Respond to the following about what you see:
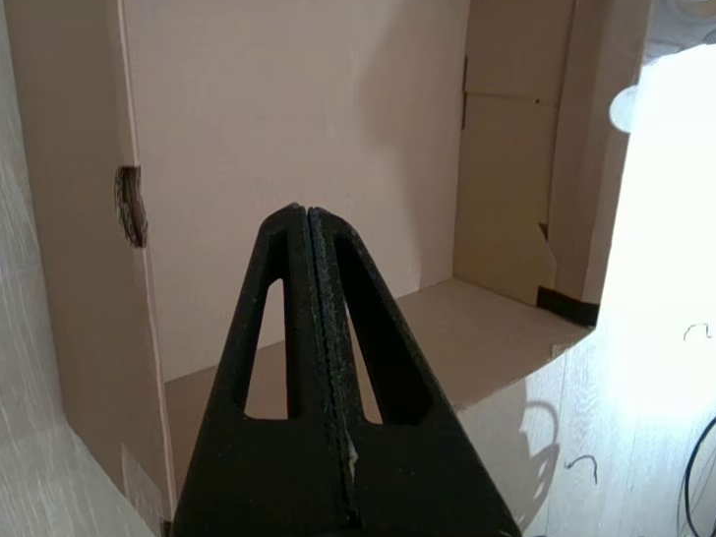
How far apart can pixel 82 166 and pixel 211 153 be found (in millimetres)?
114

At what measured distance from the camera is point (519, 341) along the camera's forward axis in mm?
398

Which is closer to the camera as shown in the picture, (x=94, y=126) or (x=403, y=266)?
(x=94, y=126)

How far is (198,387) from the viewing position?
32.9 centimetres

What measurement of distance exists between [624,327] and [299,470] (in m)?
0.721

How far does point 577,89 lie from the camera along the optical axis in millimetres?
371

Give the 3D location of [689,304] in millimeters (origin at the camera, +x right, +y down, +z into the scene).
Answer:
(386, 42, 830)

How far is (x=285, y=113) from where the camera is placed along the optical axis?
0.337 metres

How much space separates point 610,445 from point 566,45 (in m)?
0.570

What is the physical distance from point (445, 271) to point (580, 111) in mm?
145

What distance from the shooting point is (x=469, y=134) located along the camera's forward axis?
42.8cm

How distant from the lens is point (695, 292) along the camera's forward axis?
32.71 inches

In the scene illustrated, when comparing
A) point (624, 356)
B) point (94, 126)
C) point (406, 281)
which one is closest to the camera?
point (94, 126)

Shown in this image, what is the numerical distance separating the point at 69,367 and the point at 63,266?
5.9cm

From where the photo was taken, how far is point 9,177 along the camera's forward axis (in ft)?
0.894

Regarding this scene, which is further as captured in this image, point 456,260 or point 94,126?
point 456,260

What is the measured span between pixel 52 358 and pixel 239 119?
0.158 metres

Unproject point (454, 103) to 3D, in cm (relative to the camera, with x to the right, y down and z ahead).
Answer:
(5.9, -10.5, 42.1)

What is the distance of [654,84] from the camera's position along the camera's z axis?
0.619 meters

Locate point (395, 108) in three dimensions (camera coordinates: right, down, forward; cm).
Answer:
(2.1, -9.5, 38.9)

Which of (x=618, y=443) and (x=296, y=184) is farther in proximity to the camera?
(x=618, y=443)

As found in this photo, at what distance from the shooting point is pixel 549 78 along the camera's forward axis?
0.380 metres

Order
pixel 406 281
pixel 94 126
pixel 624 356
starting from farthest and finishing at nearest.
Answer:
pixel 624 356 > pixel 406 281 > pixel 94 126
